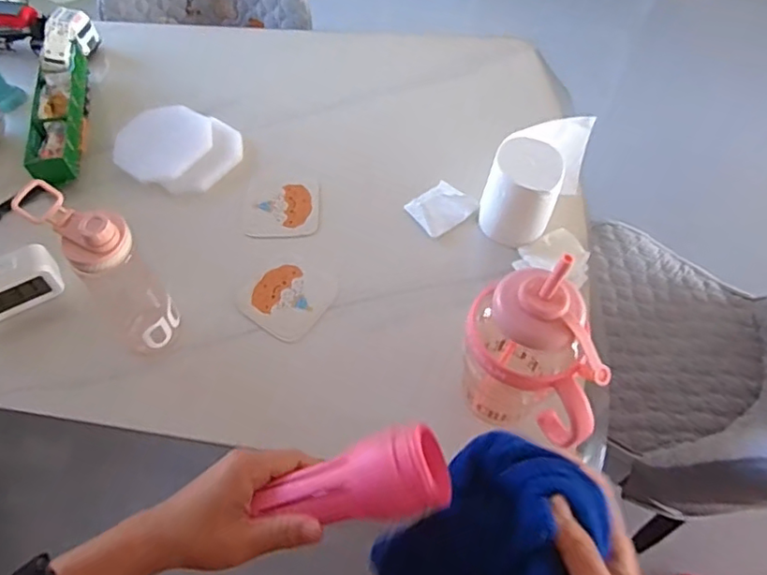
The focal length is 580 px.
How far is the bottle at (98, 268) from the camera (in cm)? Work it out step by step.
Edge pixels: (30, 180), (169, 344)
Physical size ≈ 25.0 cm
Size in the image = √((169 − 30)² + (344 − 180)²) = 215 px
Distance = focal length × physical size / size in the image = 580 × 25.0 / 215 = 67.4 cm
